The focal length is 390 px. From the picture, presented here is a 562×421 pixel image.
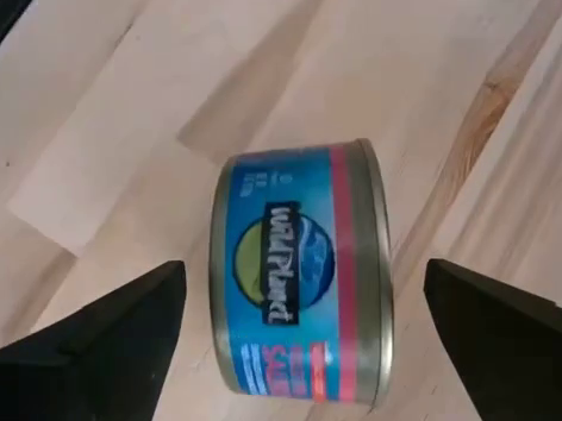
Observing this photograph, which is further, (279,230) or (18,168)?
(18,168)

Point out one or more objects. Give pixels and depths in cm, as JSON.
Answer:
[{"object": "blue-labelled tin", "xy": [295, 275], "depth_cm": 9.5}]

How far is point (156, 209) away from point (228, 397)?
8.9 centimetres

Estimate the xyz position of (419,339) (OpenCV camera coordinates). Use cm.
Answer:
(6.1, 5.7, 17.1)

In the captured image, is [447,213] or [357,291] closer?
[357,291]

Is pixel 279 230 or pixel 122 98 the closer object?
pixel 279 230

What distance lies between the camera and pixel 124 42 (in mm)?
188

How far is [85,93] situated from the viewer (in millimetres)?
185

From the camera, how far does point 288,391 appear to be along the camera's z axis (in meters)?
0.10

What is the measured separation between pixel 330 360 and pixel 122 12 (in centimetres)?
18.9

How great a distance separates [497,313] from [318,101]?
13.0cm

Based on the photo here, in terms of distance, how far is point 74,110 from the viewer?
18.4cm

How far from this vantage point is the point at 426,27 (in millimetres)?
188

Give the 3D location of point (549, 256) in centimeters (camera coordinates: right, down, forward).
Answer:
(12.0, 2.1, 17.5)

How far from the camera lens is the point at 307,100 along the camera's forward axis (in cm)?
18.4

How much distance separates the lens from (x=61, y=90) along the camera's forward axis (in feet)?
0.61

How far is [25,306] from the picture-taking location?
0.17 meters

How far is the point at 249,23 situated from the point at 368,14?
0.191 feet
